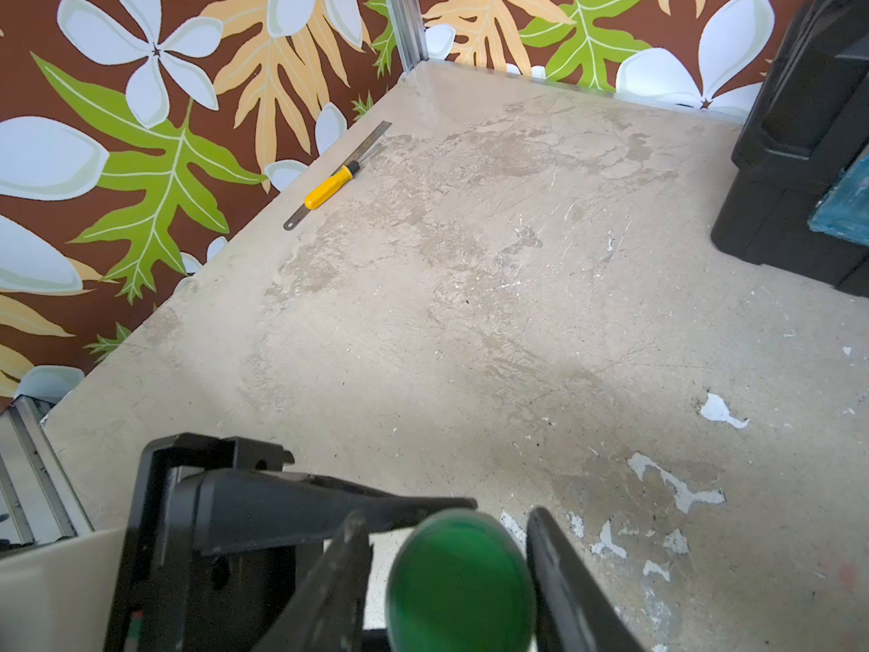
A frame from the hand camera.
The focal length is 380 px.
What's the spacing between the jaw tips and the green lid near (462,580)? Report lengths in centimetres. 1.4
